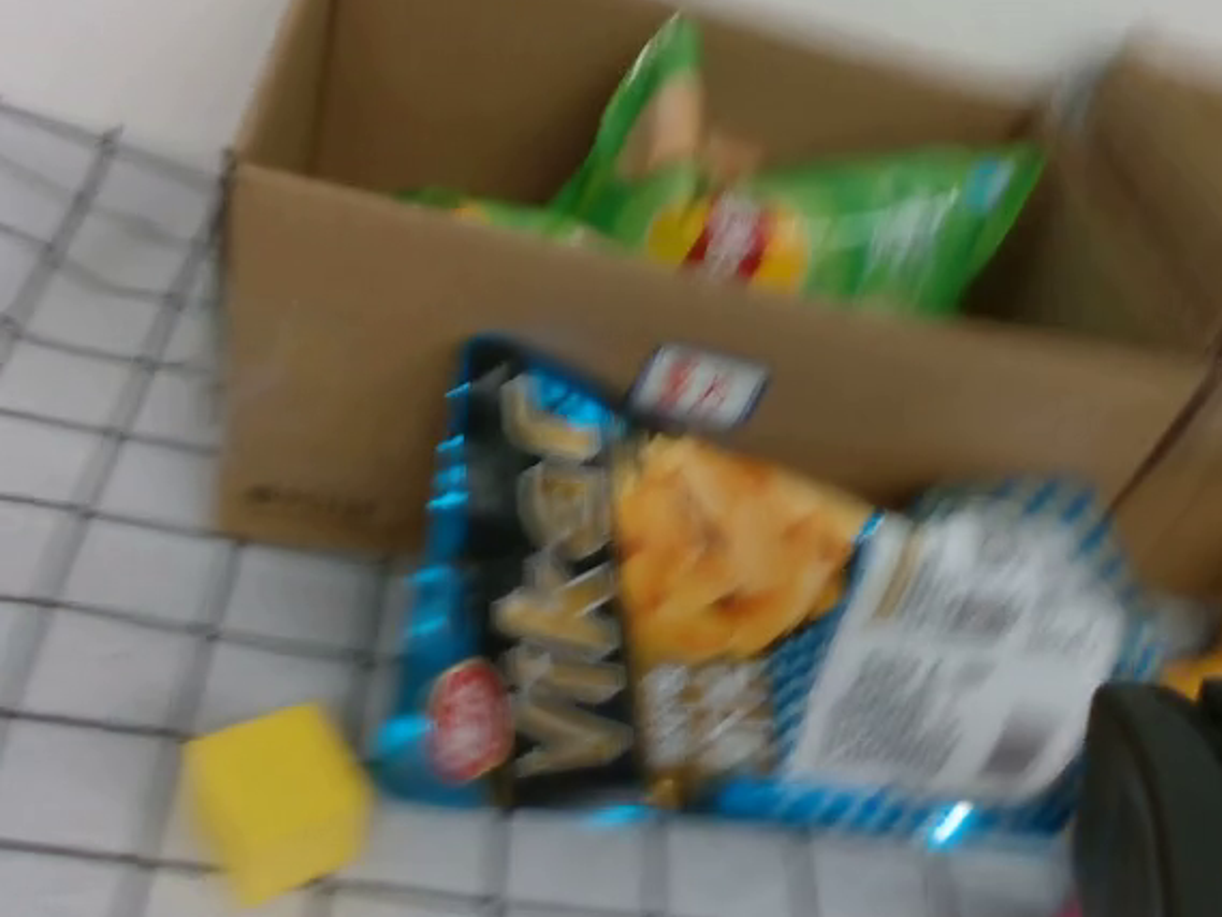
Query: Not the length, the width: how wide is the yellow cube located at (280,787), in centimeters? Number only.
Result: 4.6
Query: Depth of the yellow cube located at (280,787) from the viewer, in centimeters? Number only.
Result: 36.5
